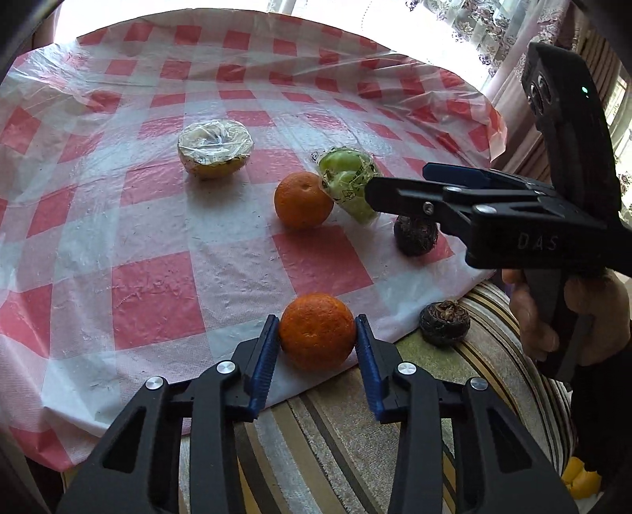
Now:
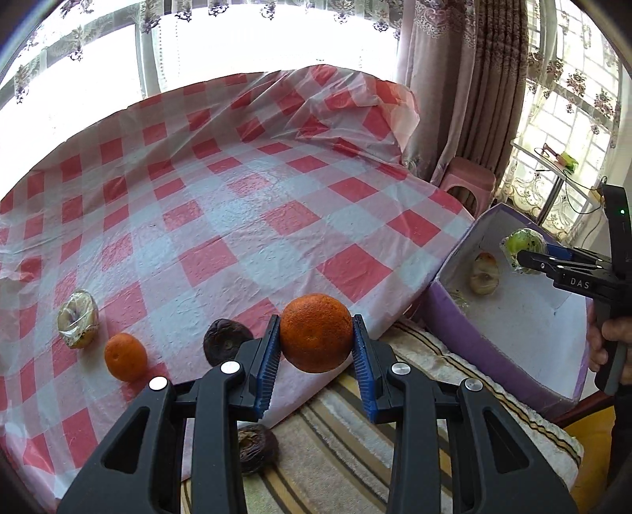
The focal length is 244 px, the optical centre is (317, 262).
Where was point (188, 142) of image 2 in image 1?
[313, 71]
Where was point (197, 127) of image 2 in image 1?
[325, 63]
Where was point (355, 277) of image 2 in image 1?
hidden
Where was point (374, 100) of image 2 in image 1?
[486, 121]
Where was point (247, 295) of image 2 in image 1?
hidden
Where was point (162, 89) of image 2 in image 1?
[295, 16]
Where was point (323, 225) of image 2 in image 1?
hidden
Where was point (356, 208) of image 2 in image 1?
hidden
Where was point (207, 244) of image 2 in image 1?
hidden
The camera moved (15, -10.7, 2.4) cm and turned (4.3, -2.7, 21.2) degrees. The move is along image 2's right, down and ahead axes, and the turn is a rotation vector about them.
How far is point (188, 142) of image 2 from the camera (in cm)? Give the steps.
Same point in image 1: (313, 71)
Lens distortion: too large to triangulate
Depth ≈ 44.5 cm
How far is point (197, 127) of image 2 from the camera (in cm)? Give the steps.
Same point in image 1: (325, 63)
Lens distortion: too large to triangulate
Depth ≈ 45.1 cm
